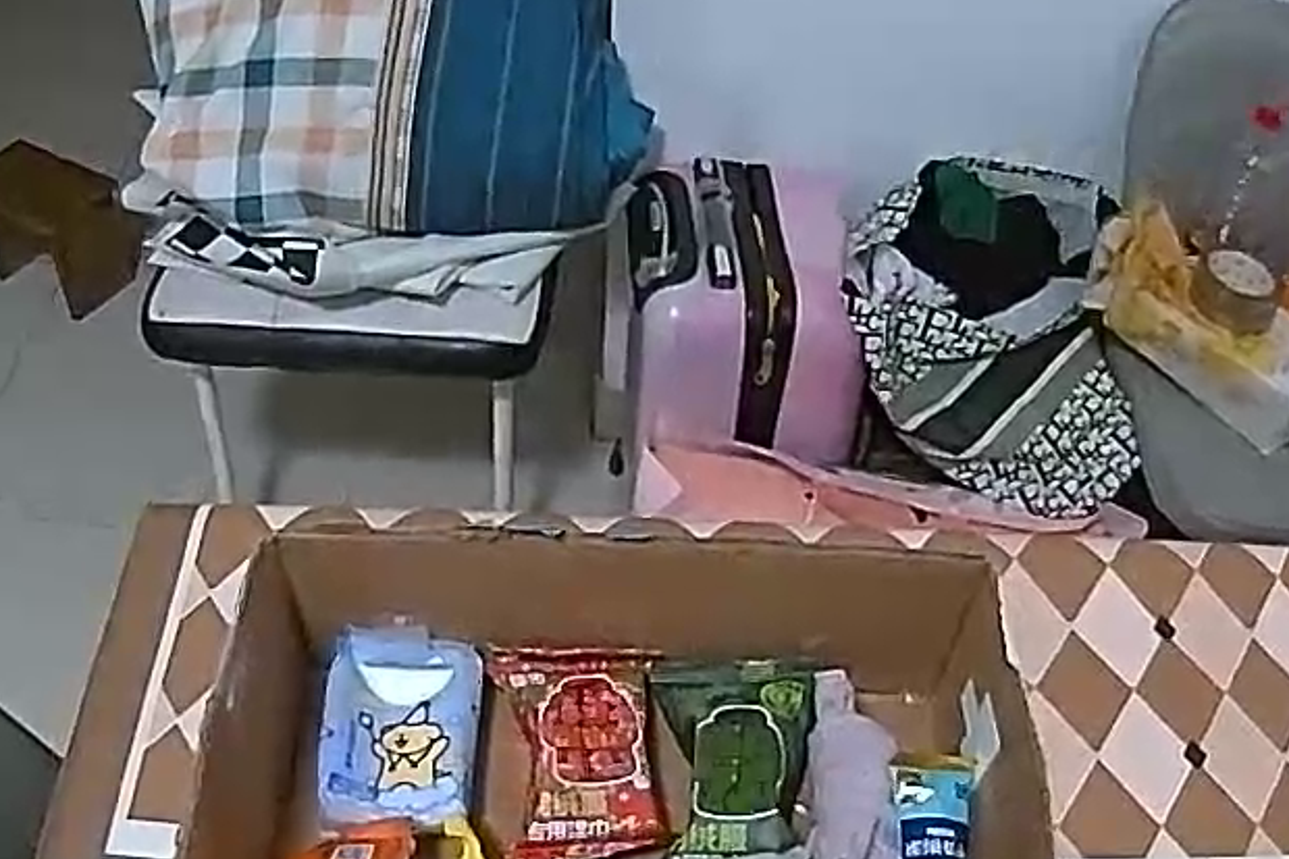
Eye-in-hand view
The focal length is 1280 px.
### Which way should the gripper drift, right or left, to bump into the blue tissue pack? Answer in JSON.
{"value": "left"}

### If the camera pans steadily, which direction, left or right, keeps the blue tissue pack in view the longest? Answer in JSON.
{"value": "left"}

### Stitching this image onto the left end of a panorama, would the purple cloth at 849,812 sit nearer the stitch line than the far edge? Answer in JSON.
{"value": "yes"}

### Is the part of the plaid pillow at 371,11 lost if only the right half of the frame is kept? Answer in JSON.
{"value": "yes"}

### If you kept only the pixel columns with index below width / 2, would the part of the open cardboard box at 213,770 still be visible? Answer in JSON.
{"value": "yes"}

